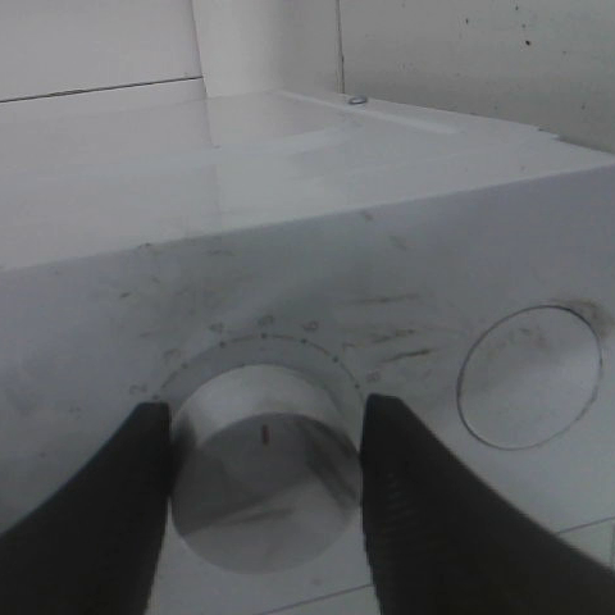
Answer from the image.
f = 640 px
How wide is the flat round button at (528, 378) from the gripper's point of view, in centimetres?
Looks like 3.5 centimetres.
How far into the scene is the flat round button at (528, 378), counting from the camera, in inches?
Approximately 5.7 inches.
